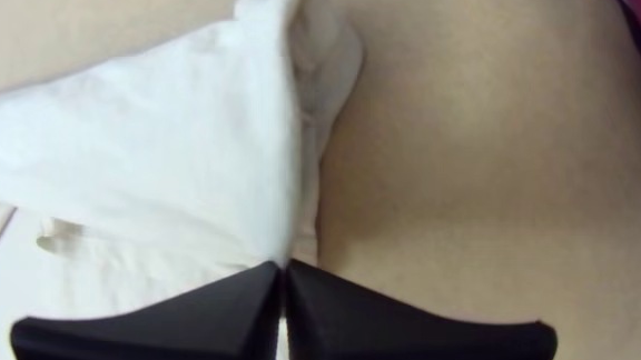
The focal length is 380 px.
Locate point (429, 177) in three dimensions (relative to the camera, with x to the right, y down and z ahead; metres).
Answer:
(0.040, -0.001, 0.136)

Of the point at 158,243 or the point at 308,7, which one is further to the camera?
the point at 158,243

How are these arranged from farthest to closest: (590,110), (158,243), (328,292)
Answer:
(158,243) > (590,110) > (328,292)

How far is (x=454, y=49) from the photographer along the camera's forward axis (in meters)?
0.135

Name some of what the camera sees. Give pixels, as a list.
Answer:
- shirt [196, 126]

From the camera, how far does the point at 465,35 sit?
13.4 cm

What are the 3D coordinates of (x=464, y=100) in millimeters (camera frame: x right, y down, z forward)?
(54, -29, 134)

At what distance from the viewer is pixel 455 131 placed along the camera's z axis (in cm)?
13.4

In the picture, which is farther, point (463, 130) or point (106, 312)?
point (106, 312)

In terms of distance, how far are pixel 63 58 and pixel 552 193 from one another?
0.261m

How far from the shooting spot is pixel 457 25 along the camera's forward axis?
135mm

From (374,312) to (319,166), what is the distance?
0.091 m

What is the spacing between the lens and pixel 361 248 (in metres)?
0.142

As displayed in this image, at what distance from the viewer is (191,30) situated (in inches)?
6.39

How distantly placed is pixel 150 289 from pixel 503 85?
0.173 metres

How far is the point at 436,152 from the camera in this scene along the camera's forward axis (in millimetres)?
136

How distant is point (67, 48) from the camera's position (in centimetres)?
18.5

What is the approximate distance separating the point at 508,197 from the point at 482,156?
0.71 inches
